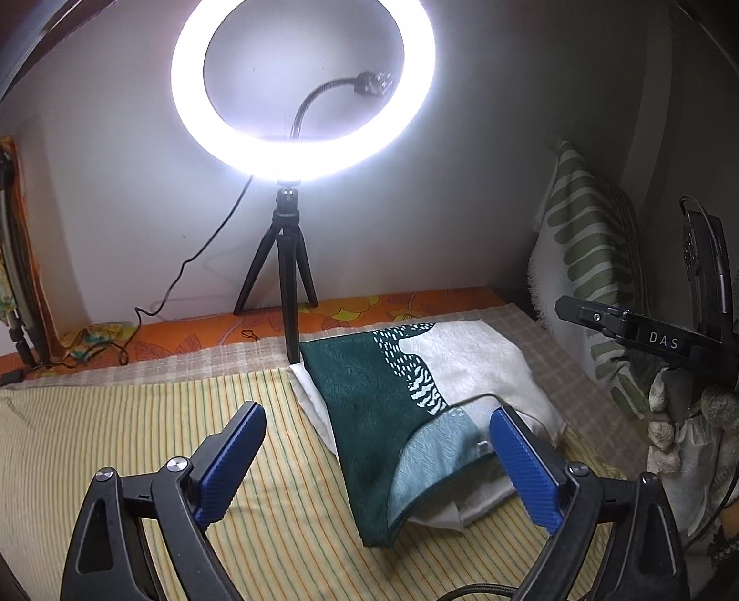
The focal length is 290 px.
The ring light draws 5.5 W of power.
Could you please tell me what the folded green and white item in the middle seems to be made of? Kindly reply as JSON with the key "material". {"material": "fabric"}
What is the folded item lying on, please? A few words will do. A yellow striped cloth
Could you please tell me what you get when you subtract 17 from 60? Subtracting 17 from 60 gives 43.
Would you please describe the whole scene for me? A folded cloth item in dark green, white and light blue lies on a yellow striped sheet, with a lit ring light on a black tripod behind it. Two black gripper fingers with blue pads reach in from the bottom. A green and white striped cushion-like item and a black device marked DAS are on the right.
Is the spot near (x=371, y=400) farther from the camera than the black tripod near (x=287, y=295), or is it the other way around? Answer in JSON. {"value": "black tripod"}
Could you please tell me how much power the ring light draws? The ring light draws 5.5 W of power.
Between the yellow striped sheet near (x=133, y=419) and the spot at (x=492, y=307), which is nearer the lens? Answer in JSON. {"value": "yellow striped sheet near (x=133, y=419)"}
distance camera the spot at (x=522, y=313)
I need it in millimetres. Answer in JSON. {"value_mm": 558}
